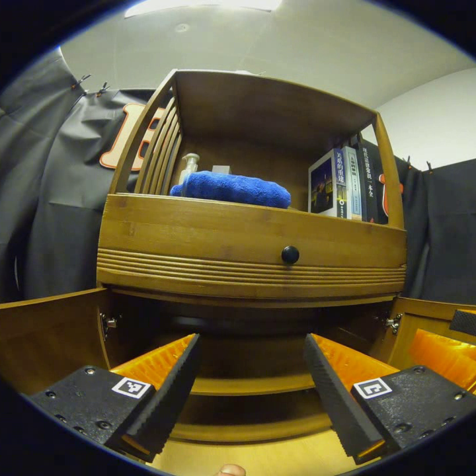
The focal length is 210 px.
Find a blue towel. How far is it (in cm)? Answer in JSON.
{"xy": [238, 189], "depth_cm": 22.2}
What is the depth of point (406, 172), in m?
0.572
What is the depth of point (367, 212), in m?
0.330
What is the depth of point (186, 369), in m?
0.095
